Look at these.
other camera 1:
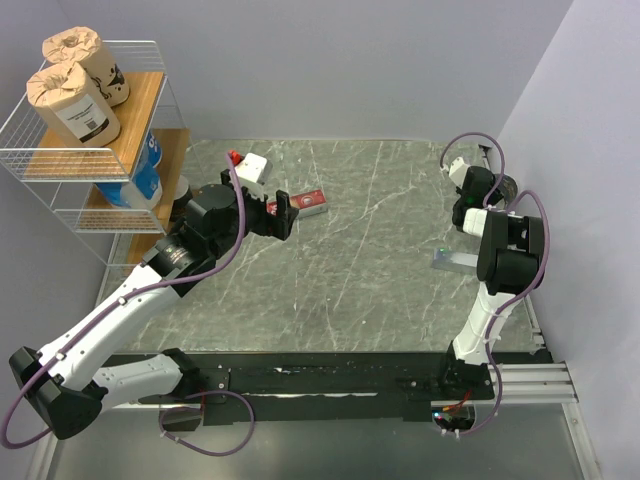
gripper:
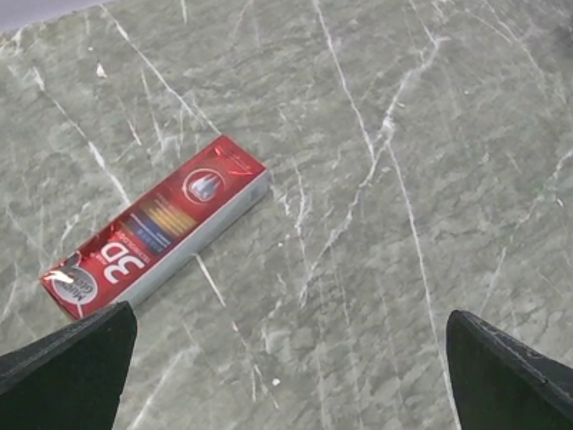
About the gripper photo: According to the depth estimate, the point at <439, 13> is 66 cm from the camera.
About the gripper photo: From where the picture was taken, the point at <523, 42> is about 65 cm away.
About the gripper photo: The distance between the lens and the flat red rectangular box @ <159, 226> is 46 cm.
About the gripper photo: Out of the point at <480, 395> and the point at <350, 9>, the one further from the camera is the point at <350, 9>.
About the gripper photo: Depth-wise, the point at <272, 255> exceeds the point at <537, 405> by 41 cm.
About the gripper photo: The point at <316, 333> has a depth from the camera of 46 cm.
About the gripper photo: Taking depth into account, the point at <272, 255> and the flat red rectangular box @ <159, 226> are 10 cm apart.
